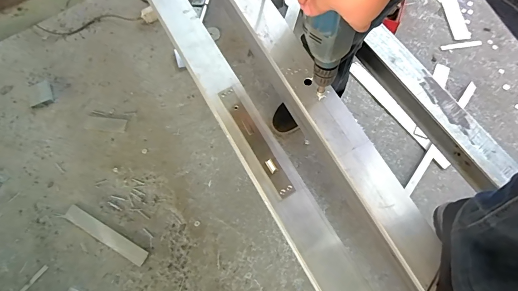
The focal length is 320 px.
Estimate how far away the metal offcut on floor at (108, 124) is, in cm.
119.5
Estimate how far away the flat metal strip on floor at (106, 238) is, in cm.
105.3
